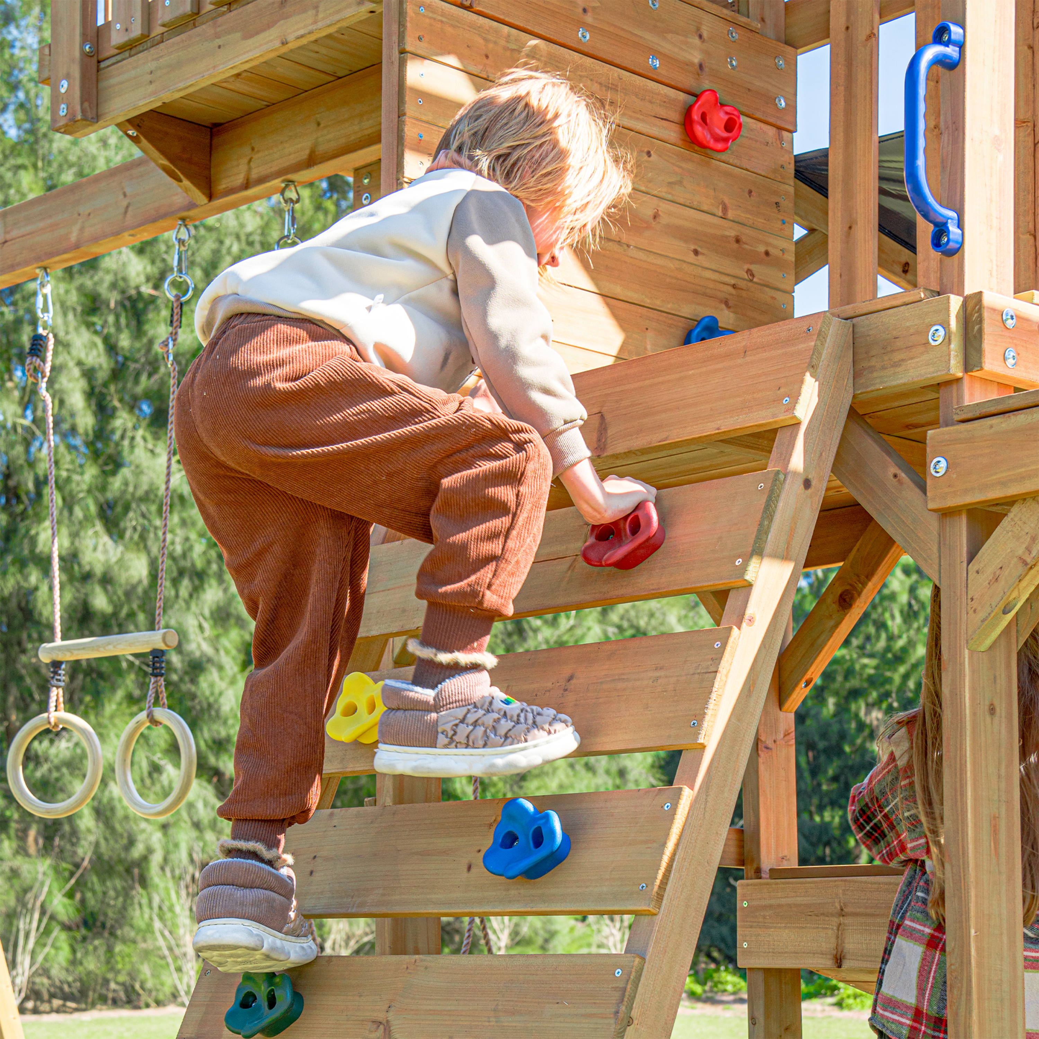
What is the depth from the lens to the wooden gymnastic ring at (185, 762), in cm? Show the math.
Opposite edges: (155, 708), (155, 818)
True size across the line of sight ≈ 27.7 cm
Size in the image = 818 − 708 = 110 px
Focal length ≈ 2760 px
Distance from the camera = focal length × true size ÷ size in the image = 2760 × 27.7 ÷ 110 = 695.0 cm
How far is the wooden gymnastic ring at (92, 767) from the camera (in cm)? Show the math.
Opposite edges: (55, 711), (54, 817)
True size across the line of sight ≈ 29.5 cm
Size in the image = √((55 − 54)² + (817 − 711)²) = 106 px
Distance from the camera = focal length × true size ÷ size in the image = 2760 × 29.5 ÷ 106 = 768.1 cm
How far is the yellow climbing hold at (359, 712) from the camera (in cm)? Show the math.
Opposite edges: (366, 674), (345, 742)
True size across the line of sight ≈ 15.0 cm
Size in the image = √((366 − 345)² + (742 − 674)²) = 71 px
Distance from the camera = focal length × true size ÷ size in the image = 2760 × 15.0 ÷ 71 = 583.1 cm
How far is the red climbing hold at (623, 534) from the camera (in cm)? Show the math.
Opposite edges: (582, 559), (660, 523)
True size across the line of sight ≈ 16.5 cm
Size in the image = √((660 − 582)² + (559 − 523)²) = 86 px
Distance from the camera = focal length × true size ÷ size in the image = 2760 × 16.5 ÷ 86 = 529.5 cm
